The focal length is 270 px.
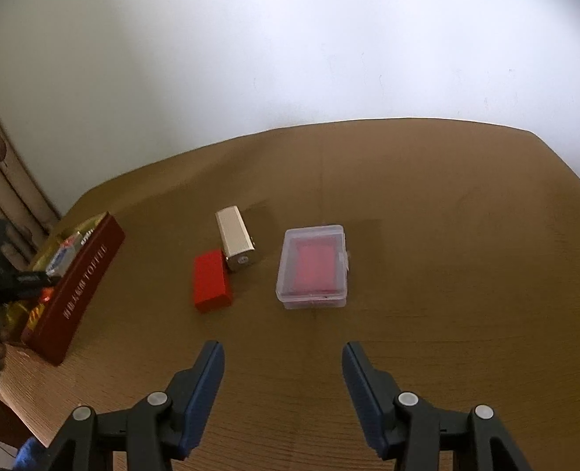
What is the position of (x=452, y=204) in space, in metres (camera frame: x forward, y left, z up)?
(0.252, -0.172, 0.039)

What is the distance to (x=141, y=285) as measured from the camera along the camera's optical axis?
0.267 metres

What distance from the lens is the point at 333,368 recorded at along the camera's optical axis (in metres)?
0.159

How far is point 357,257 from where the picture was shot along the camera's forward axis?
22.7 centimetres

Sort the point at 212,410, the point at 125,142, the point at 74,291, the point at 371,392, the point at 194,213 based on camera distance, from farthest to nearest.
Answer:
the point at 125,142 → the point at 194,213 → the point at 74,291 → the point at 212,410 → the point at 371,392

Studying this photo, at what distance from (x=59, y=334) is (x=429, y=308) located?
370 millimetres

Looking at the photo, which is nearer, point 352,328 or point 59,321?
point 352,328

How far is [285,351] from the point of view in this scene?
177 millimetres

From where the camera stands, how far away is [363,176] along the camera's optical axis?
32.1cm

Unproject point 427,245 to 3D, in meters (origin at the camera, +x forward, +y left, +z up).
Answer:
(0.218, -0.121, -0.006)

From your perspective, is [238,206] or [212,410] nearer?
[212,410]

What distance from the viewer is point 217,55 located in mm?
426

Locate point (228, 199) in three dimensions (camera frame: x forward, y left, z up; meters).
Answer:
(0.354, 0.081, 0.049)

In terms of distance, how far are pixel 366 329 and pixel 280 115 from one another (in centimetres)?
45.5

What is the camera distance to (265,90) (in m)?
0.470

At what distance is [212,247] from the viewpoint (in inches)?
11.20

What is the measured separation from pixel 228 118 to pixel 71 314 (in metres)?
0.460

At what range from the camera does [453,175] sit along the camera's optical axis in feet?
0.948

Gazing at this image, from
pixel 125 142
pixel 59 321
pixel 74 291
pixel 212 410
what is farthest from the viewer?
pixel 125 142

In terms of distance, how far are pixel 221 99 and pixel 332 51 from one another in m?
0.236

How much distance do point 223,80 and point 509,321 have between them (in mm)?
568

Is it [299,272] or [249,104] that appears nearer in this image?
[299,272]

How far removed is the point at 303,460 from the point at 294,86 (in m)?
0.536
